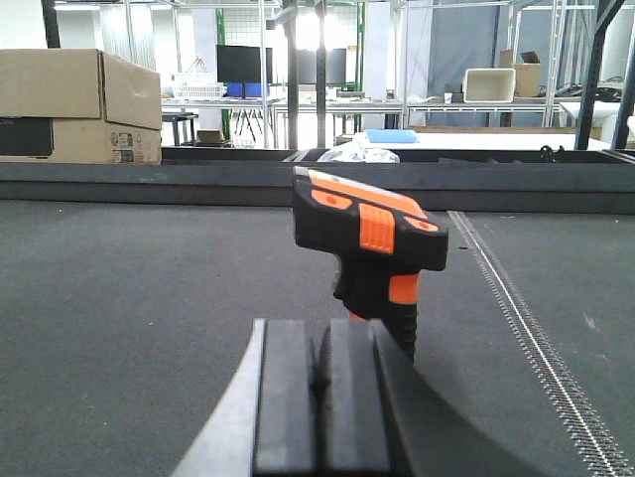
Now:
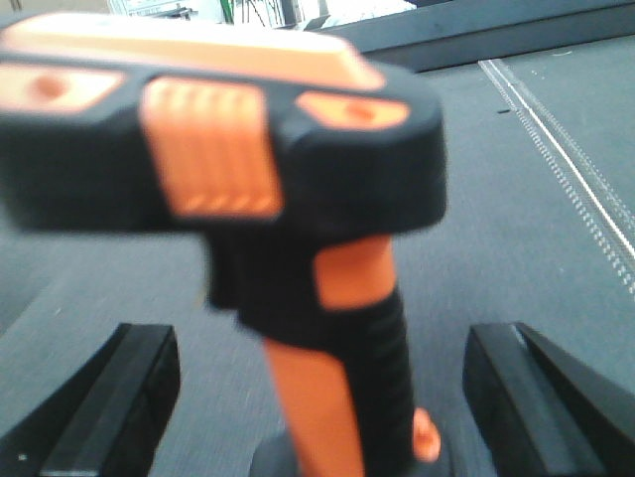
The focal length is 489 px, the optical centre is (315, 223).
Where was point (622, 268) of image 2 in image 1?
[525, 347]
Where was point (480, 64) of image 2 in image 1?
[448, 213]
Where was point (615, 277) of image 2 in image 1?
[521, 351]
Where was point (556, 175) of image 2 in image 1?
[493, 292]
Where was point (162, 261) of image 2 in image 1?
[223, 305]
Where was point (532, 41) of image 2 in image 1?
[487, 204]
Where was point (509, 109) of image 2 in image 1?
[467, 247]
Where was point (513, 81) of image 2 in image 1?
[471, 229]
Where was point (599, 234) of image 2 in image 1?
[515, 328]
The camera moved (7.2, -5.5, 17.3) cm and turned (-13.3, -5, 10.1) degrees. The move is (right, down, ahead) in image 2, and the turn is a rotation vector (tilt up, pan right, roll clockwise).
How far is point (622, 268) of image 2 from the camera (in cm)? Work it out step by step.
Same point in image 1: (525, 347)
Lens distortion: small
With the camera's turn undone = (525, 347) rotated by (13.3, 5, -10.1) degrees = (581, 191)
Disparity in y = 191 - 268 = -77 px
Pixels from centre = 191 - 223 = -32 px
Depth = (focal length × move down - pixels from centre × move ahead) / disparity = (489 × (-5.5) - (-32) × 17.3) / (-77) = (-2689.5 - (-553.6)) / (-77) = -2135.9 / (-77) = 27.7 cm
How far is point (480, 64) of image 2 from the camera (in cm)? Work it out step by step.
Same point in image 1: (448, 213)
Lens distortion: small
With the camera's turn undone = (448, 213) rotated by (13.3, 5, -10.1) degrees = (487, 66)
Disparity in x = 487 - 480 = 7 px, too small to triangulate
Depth ≈ 65.9 cm
